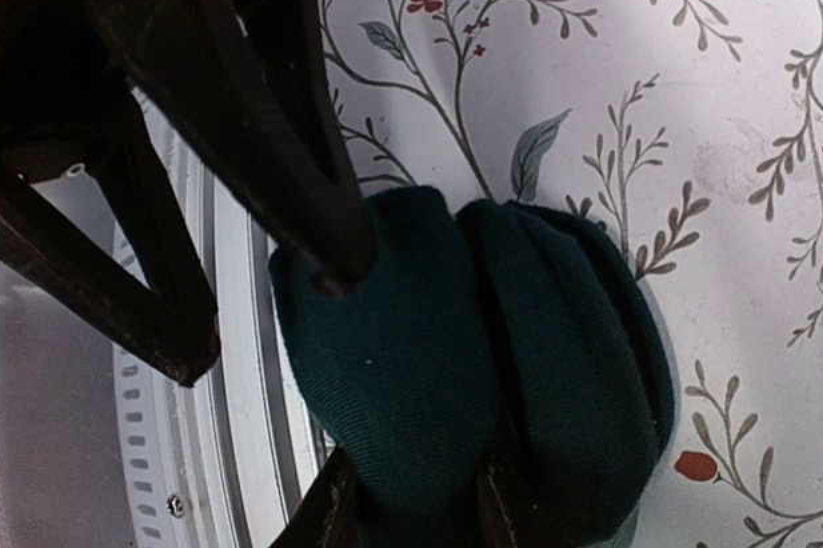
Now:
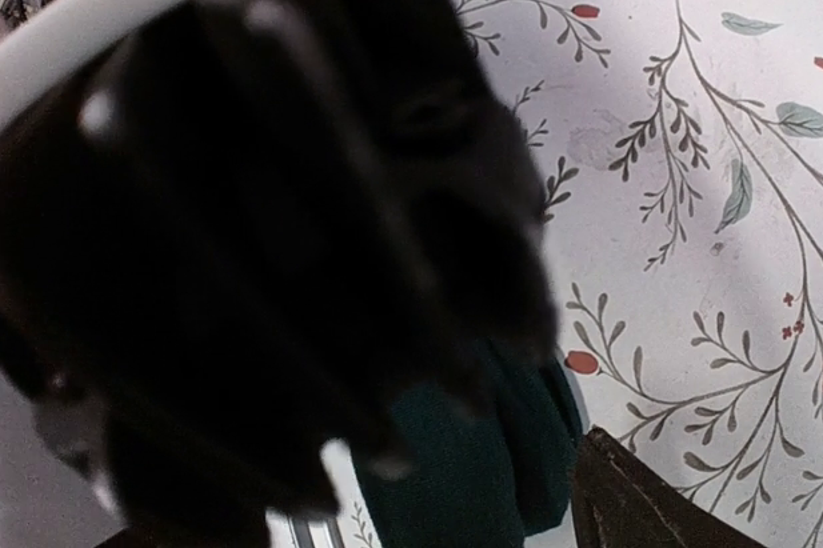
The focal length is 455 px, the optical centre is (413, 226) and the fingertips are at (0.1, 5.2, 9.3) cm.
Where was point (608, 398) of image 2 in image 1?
[723, 510]
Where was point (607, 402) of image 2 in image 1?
[720, 515]
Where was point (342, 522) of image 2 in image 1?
out of view
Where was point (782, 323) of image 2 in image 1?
out of view
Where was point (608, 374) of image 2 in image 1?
[728, 481]
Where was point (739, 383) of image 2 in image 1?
out of view
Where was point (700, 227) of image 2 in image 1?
out of view
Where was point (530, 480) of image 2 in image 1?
out of view
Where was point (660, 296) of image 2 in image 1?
[804, 381]
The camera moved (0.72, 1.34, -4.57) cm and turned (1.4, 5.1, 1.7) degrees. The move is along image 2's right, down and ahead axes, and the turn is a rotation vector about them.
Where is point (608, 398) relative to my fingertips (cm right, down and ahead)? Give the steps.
Same point in image 1: (723, 510)
Lens distortion: too large to triangulate
Depth: about 12.4 cm
Right of the camera: about 6.0 cm
Down from the camera: about 5.2 cm
Offset = (right, down, depth) - fingertips = (6.0, 5.2, 12.4) - (0.1, 5.2, 9.3) = (5.9, 0.0, 3.1) cm
Between the fingers? no
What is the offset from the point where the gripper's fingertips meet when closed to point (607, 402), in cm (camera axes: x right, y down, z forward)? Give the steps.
Same point in image 1: (720, 515)
Lens distortion: too large to triangulate
Depth: about 12.4 cm
Right of the camera: about 6.0 cm
Down from the camera: about 5.4 cm
Offset = (right, down, depth) - fingertips = (6.0, 5.4, 12.4) - (0.1, 5.2, 9.3) = (5.9, 0.2, 3.1) cm
Between the fingers? no
